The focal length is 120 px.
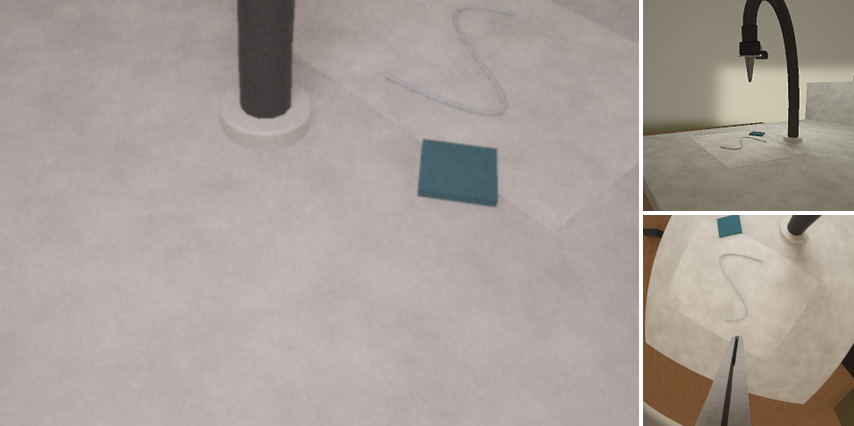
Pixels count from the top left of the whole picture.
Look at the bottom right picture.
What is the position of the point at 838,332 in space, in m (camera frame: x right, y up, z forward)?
(0.334, -0.043, 0.369)

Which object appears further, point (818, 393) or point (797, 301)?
point (818, 393)

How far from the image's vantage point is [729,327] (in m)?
0.39

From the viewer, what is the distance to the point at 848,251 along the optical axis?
0.909 feet

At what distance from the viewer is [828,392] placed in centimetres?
158.0

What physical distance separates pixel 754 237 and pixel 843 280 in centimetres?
31.9

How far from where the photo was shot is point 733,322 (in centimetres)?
38.5

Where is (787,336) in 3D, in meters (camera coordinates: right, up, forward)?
(0.129, -0.054, 0.388)

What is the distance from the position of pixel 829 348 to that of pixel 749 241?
0.46 meters

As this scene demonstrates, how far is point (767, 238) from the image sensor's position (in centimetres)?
30.1

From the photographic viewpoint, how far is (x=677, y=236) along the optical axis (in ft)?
1.01

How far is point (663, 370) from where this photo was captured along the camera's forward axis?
1.68 metres

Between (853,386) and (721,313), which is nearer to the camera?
(721,313)

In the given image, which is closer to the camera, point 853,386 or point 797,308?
point 797,308

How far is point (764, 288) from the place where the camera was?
1.137 feet

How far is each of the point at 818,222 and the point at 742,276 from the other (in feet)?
1.04

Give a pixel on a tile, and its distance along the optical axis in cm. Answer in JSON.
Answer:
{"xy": [729, 225], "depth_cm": 28.6}

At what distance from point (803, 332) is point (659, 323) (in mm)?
549
